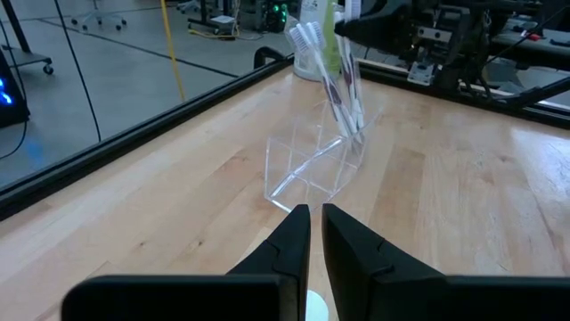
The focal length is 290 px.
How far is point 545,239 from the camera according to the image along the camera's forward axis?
31.5cm

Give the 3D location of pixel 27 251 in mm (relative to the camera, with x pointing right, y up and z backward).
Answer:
(-213, -72, -234)

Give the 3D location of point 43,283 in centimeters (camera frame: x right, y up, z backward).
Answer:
(-18.3, -9.1, -21.3)

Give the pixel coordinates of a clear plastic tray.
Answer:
[312, 169]

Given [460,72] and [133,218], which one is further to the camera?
[460,72]

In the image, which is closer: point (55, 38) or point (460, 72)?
point (460, 72)

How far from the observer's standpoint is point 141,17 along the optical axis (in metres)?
4.710

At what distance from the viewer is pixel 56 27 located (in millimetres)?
3812

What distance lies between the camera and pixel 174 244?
257 mm

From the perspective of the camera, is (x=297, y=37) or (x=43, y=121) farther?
(x=43, y=121)

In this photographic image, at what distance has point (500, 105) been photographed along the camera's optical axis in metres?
0.606

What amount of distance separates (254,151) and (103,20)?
501.7cm

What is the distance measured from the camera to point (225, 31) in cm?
439.0

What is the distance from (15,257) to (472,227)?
432mm

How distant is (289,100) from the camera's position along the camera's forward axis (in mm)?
546

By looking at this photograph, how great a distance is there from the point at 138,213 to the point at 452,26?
1.242 ft

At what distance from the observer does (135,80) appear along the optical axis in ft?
8.862

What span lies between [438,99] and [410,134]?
0.213 meters
